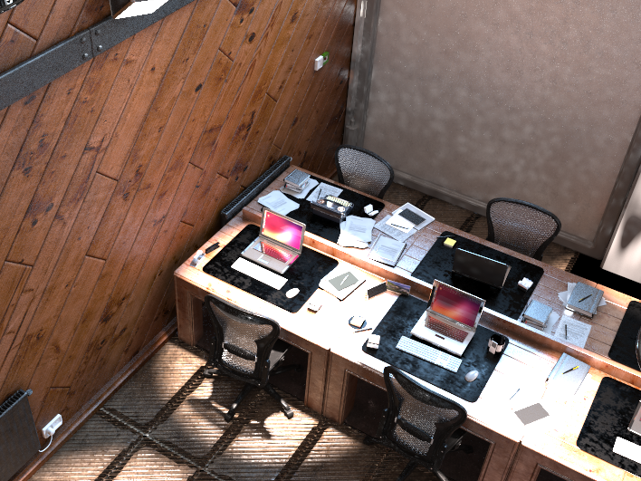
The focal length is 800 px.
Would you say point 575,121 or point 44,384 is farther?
point 575,121

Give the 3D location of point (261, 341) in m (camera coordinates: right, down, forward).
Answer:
(-0.41, 0.70, 5.51)

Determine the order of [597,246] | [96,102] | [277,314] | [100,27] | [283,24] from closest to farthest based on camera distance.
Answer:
[100,27] < [96,102] < [277,314] < [283,24] < [597,246]

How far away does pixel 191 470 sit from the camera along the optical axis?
5607mm

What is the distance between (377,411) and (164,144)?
8.36 feet

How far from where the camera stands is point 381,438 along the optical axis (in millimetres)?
5423

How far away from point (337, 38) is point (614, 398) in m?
3.88

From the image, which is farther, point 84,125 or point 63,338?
point 63,338

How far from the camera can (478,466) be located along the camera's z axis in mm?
5811

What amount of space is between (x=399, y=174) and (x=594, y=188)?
1908 millimetres

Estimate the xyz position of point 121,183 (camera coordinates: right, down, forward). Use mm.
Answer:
(-1310, -376, 5223)

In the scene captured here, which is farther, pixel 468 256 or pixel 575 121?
pixel 575 121

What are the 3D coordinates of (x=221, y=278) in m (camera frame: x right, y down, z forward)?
(-0.75, 0.29, 6.02)

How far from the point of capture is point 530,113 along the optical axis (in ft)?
23.8

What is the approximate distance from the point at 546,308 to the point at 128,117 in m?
3.23

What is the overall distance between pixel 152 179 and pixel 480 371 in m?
2.60

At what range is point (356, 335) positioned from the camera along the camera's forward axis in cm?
569

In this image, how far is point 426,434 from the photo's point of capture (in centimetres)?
521

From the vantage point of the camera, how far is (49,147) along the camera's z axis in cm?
447

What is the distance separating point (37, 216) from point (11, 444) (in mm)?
1559

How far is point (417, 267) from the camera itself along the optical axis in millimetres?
6268

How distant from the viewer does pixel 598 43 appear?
21.7ft

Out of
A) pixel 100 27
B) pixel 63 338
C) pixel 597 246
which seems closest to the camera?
pixel 100 27
